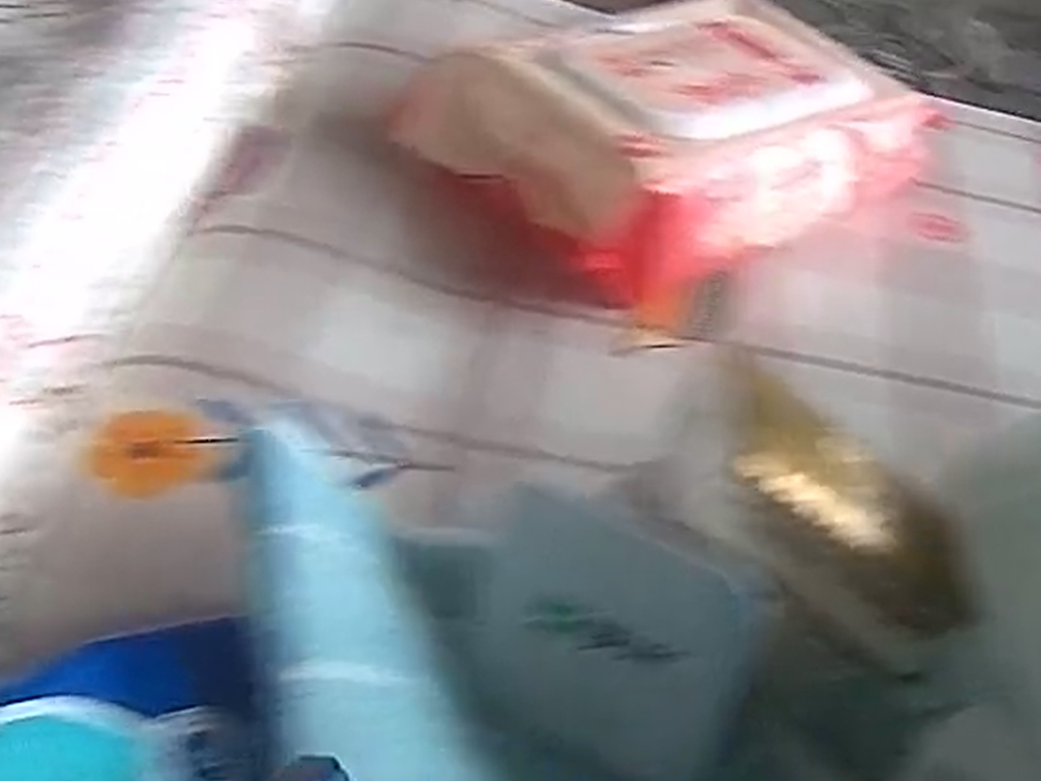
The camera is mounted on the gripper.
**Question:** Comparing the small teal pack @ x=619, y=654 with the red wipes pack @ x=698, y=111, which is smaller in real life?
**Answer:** small teal pack

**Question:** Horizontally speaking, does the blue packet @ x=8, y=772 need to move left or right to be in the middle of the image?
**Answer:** right

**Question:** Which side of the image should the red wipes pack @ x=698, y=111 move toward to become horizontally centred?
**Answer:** left

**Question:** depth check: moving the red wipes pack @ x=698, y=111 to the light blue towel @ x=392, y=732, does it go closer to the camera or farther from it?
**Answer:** closer

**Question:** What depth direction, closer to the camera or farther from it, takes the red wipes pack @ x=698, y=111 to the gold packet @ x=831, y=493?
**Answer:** closer

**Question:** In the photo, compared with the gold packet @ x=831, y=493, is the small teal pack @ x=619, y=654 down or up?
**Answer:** down

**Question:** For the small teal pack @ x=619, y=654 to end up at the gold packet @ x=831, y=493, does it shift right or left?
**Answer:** right

